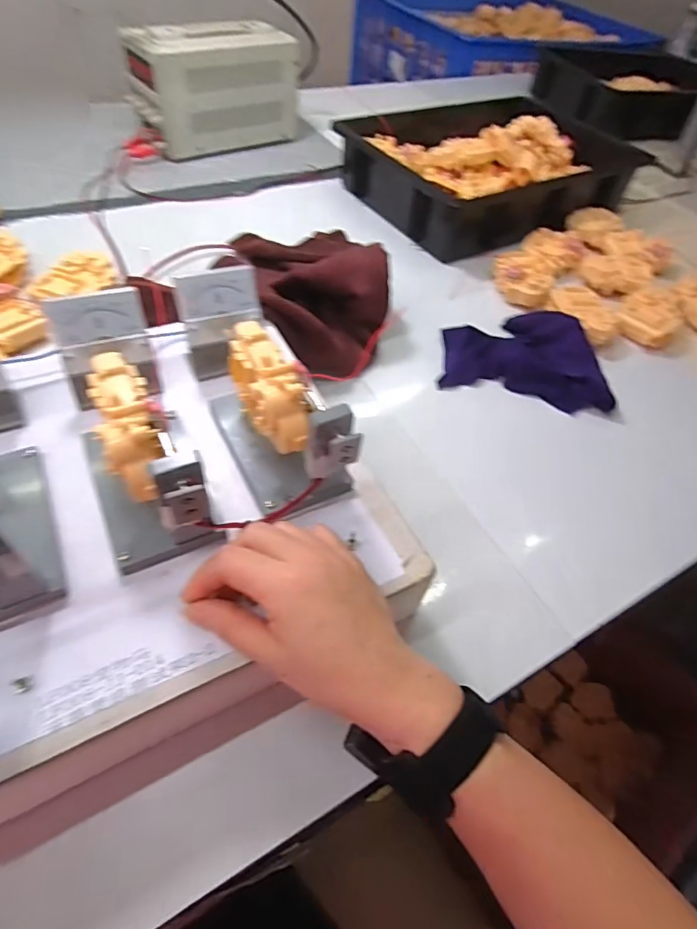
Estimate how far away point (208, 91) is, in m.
0.775
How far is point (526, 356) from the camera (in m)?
0.553
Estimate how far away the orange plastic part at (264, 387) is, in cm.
33.1
